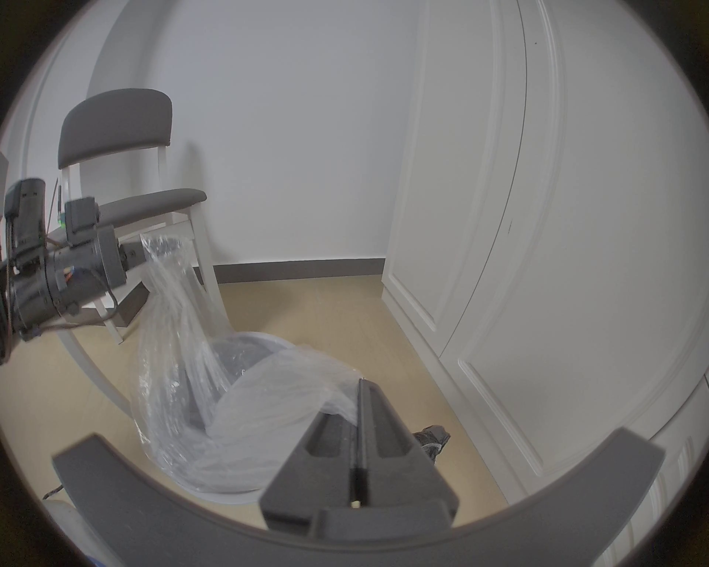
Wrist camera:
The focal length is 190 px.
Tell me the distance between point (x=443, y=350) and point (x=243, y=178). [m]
0.87
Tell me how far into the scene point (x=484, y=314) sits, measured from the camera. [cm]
32
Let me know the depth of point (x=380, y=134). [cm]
64
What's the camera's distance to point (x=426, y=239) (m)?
0.48
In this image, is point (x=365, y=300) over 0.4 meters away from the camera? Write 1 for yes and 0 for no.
1
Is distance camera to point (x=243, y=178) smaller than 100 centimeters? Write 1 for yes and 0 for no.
1
